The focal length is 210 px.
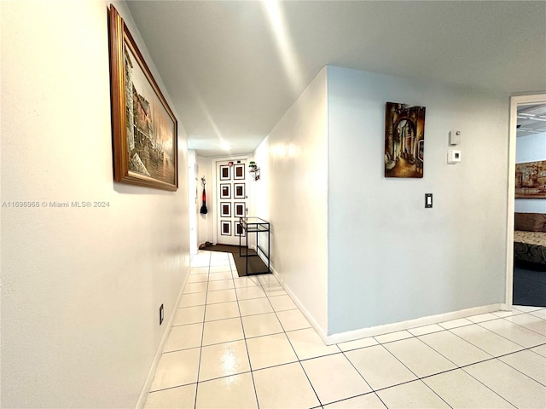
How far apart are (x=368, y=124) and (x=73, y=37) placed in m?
1.90

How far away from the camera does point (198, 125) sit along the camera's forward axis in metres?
3.23

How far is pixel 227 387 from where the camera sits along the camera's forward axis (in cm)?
141

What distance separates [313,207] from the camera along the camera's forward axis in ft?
6.67

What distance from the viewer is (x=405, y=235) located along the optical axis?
6.59ft

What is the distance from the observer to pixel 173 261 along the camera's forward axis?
226 cm

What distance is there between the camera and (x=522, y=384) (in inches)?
56.2

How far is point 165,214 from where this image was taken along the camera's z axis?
198 cm

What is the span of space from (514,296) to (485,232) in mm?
1238

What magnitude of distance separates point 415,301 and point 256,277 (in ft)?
7.00

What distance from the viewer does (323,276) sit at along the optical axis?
187 cm

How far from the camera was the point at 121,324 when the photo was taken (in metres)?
1.05

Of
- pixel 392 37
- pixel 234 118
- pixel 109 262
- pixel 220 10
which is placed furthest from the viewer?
pixel 234 118

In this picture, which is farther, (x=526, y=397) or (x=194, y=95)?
(x=194, y=95)

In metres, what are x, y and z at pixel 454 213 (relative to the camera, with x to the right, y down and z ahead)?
(1.81, 0.09, 2.14)

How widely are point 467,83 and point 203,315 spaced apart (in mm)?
3496

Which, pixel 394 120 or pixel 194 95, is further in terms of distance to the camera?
pixel 194 95

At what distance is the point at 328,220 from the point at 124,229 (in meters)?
1.42

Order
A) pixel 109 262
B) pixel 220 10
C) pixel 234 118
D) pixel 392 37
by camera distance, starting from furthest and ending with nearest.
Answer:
1. pixel 234 118
2. pixel 392 37
3. pixel 220 10
4. pixel 109 262

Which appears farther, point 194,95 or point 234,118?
point 234,118

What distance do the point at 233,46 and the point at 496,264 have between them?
10.8ft

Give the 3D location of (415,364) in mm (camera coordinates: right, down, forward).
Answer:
(1070, 1205, 1611)

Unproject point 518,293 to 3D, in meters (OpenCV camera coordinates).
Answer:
(3.15, 1.14, 2.75)
